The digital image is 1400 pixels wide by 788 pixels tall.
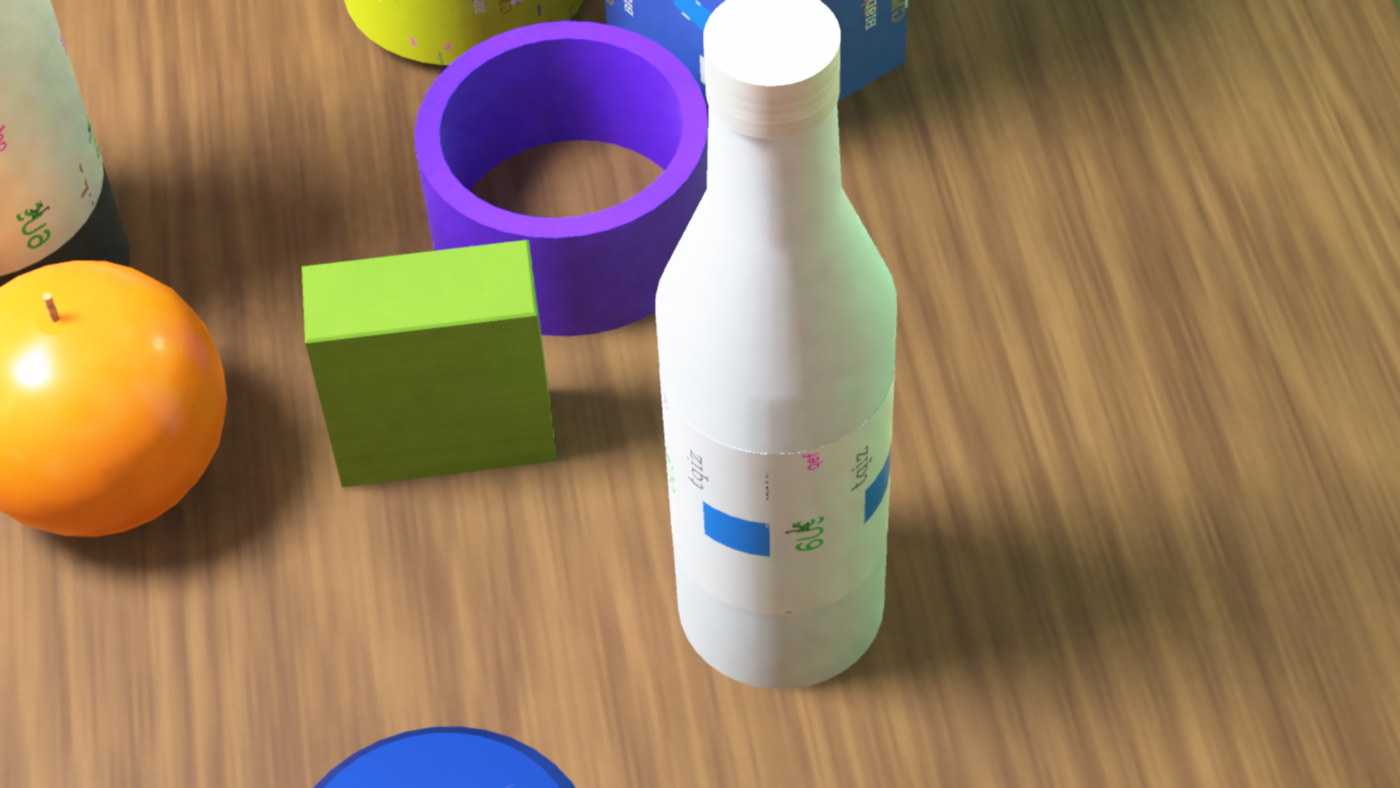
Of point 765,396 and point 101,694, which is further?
point 101,694

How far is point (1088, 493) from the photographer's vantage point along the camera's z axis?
76.8 cm

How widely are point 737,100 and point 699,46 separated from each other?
268 millimetres

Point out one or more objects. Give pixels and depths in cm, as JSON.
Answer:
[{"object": "box", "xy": [429, 362], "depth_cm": 73.4}, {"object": "bottle", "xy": [777, 367], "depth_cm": 61.6}]

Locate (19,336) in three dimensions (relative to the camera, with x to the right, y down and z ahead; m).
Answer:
(-0.191, -0.016, 0.722)

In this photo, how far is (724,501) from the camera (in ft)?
2.17

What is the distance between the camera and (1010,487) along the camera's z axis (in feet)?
2.53

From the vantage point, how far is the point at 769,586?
688mm

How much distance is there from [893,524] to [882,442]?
0.343 ft

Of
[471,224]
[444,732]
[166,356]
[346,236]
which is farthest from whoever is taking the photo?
[346,236]

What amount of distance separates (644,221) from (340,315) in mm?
105

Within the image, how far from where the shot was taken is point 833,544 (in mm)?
677

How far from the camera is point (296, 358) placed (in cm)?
80.9

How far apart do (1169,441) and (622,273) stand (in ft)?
0.57

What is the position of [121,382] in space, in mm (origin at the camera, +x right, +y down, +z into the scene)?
(-162, -3, 719)

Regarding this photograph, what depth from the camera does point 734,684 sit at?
73.2 centimetres

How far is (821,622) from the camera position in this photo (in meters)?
0.71

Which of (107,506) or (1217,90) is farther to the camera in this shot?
(1217,90)
